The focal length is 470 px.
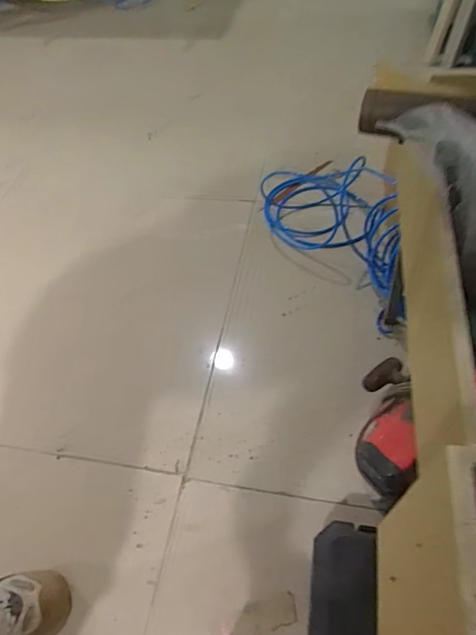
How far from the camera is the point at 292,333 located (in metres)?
1.104

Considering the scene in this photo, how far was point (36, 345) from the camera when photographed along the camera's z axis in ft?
3.848

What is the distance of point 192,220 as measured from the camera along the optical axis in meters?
1.410

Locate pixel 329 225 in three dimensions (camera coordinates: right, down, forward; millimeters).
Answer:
(247, -249, 1281)

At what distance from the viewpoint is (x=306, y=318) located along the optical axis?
3.681 feet

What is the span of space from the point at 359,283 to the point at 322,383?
275mm

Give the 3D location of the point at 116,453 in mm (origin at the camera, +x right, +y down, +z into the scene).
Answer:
(-246, 275, 955)

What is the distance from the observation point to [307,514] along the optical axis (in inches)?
33.57

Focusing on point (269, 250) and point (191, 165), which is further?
point (191, 165)

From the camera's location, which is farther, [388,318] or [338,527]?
[388,318]

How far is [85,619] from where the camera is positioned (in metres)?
0.796

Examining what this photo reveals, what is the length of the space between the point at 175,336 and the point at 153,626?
57.2cm

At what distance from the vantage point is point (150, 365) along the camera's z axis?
3.509ft

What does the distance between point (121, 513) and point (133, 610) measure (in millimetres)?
163

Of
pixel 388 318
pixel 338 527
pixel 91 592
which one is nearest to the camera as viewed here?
pixel 338 527

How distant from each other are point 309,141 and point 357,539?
1.292m

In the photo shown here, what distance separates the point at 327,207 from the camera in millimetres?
1319

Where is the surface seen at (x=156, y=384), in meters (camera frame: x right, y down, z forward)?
(-0.180, 0.149, 1.044)

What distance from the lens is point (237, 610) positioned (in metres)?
0.772

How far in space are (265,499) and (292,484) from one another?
0.059 metres

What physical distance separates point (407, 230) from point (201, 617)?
2.909 ft

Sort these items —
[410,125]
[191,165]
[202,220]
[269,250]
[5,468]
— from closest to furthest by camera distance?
[410,125] → [5,468] → [269,250] → [202,220] → [191,165]

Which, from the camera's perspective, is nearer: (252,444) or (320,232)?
(252,444)
